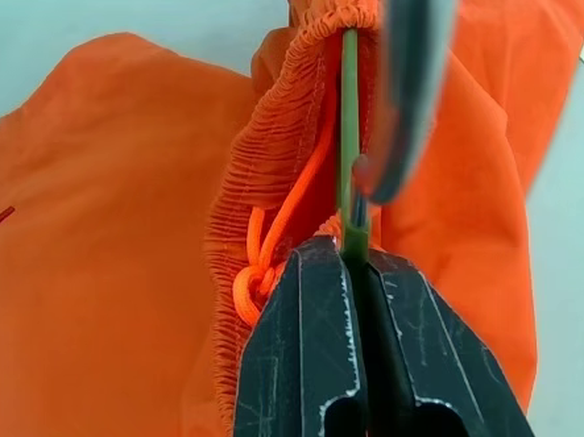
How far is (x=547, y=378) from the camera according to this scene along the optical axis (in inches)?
8.56

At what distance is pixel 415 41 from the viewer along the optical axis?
9.2 cm

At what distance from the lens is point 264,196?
14.1 cm

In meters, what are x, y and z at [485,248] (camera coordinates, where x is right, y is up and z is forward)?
(0.082, -0.012, 0.217)

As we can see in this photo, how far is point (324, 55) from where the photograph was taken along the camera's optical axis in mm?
126

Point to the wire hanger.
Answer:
[350,120]

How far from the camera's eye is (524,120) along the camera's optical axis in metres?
0.27

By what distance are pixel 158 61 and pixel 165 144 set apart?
55 mm

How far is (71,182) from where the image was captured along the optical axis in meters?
0.25

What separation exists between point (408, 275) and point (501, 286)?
0.503 ft

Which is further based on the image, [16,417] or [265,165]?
[16,417]

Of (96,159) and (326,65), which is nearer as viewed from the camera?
(326,65)

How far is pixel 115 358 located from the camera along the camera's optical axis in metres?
0.21

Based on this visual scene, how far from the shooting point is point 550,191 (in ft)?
0.89

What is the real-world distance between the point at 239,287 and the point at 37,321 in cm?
12.3

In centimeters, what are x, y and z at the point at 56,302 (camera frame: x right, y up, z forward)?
(-9.8, -3.5, 21.9)

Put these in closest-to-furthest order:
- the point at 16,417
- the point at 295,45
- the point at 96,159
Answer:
the point at 295,45, the point at 16,417, the point at 96,159

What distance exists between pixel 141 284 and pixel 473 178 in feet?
0.49
